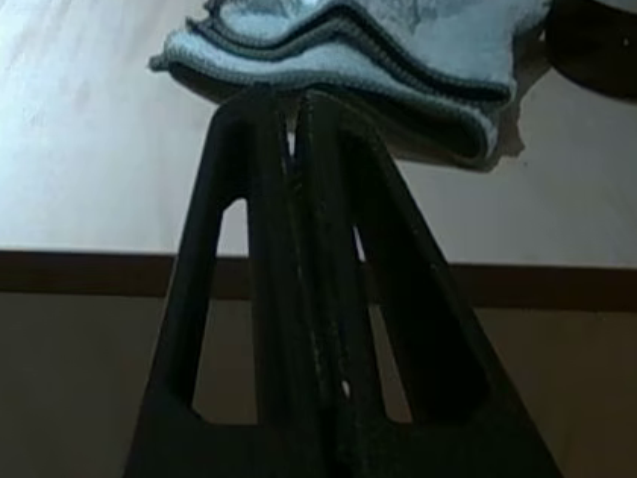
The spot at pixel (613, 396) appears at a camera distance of 379 mm.
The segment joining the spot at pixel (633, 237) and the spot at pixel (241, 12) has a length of 174 mm.
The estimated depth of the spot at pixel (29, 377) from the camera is 339 mm.
